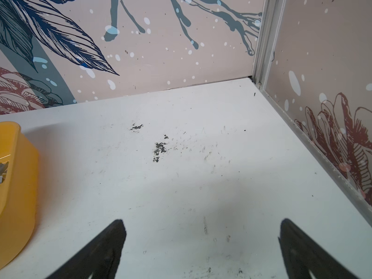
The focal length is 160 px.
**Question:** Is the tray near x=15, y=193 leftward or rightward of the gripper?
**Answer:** I'd say left.

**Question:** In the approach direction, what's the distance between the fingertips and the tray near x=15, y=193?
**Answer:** Close to 9.6 cm.

